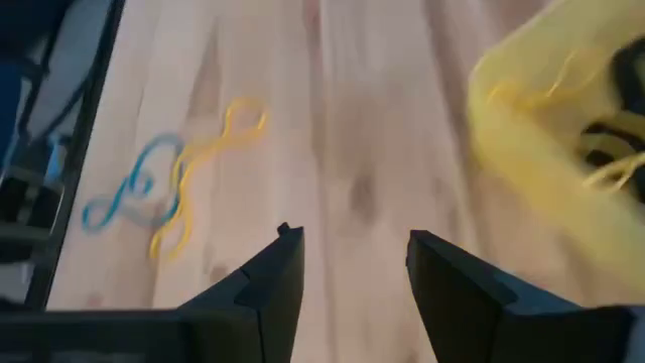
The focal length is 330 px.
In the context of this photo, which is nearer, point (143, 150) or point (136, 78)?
point (143, 150)

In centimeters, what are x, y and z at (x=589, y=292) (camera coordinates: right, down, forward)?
(14.0, 6.0, 17.5)

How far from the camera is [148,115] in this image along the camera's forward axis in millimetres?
301

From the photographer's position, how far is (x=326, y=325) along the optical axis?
20.0 cm

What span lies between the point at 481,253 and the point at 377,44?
181mm

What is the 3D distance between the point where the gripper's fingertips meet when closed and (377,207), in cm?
11.3

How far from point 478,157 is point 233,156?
0.181 m

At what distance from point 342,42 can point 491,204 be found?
17.8cm

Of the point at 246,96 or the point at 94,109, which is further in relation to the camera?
the point at 94,109

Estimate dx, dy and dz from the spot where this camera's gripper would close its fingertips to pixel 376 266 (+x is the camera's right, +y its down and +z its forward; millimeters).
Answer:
(20, 34, 97)

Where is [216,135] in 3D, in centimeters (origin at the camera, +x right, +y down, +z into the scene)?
(-9.4, -3.9, 27.4)

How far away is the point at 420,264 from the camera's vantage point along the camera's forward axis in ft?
0.298

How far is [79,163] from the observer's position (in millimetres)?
295

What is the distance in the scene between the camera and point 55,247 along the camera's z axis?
0.870 ft

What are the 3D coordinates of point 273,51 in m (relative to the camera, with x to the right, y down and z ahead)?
(-0.049, -0.117, 0.295)

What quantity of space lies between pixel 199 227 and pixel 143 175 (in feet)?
0.253

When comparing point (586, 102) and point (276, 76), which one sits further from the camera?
point (276, 76)

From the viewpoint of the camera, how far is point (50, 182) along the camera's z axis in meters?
0.267

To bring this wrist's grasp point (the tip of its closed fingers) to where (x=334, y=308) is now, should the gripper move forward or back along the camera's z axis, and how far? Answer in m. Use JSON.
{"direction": "forward", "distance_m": 0.094}

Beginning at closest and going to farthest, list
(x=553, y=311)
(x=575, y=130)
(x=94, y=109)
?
(x=553, y=311) → (x=575, y=130) → (x=94, y=109)

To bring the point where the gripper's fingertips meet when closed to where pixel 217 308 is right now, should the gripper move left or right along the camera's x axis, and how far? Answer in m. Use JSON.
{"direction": "left", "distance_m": 0.030}

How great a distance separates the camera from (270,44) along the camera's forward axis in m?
0.299

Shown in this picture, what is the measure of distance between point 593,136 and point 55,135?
41.5 cm

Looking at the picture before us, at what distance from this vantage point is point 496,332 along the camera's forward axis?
0.059 meters

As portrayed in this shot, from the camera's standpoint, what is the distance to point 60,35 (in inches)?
14.57

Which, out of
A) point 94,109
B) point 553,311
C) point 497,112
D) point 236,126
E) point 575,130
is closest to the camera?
point 553,311

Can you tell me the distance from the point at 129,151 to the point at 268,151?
134 millimetres
